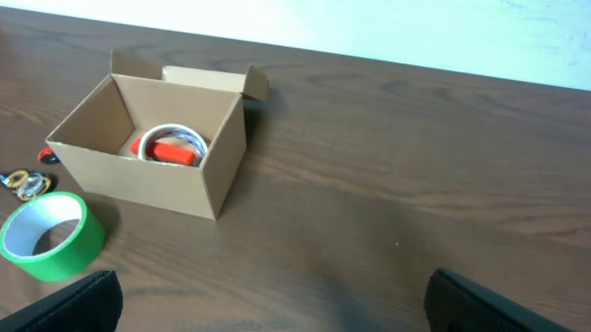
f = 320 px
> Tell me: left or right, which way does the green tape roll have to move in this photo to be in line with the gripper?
Right.
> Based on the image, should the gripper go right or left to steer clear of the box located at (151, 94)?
Right.
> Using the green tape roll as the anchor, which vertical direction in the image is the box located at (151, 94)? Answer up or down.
Up.
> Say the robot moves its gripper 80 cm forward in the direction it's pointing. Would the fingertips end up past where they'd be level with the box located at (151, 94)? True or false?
True.
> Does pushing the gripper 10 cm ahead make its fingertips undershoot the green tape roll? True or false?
True.
